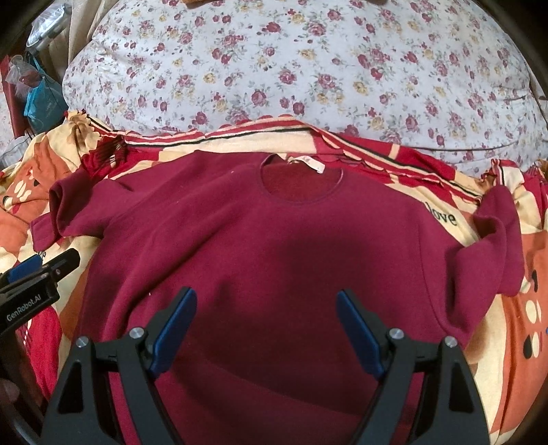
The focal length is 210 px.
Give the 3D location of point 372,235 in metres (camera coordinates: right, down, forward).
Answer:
(0.101, 0.002, 0.178)

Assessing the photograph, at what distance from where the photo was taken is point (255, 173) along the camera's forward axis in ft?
0.80

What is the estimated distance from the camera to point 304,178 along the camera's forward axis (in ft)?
0.81

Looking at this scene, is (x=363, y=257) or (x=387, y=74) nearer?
(x=363, y=257)

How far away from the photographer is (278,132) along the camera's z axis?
0.30 meters

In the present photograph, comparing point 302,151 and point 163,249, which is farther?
point 302,151

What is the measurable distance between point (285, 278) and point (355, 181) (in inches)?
6.13

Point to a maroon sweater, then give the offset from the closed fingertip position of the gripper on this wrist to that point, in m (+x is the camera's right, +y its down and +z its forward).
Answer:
(260, 240), offset (-0.005, -0.031, 0.050)

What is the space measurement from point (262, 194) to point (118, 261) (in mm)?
160

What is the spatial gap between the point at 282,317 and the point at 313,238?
0.07m

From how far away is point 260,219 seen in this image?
19.4cm

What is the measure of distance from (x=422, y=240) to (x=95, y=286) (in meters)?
0.31

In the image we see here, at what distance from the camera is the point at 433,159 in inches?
10.01

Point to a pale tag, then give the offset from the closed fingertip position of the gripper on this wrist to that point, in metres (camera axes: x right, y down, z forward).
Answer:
[310, 163], offset (0.058, -0.128, 0.129)

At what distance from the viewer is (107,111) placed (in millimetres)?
339

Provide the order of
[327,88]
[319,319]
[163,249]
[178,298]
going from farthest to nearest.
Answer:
[327,88] → [163,249] → [319,319] → [178,298]

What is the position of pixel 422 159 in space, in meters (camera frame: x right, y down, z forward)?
(0.254, -0.120, 0.253)

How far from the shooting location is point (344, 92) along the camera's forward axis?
256 millimetres

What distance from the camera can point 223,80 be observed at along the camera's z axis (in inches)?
11.13

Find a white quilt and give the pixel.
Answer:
(291, 68)
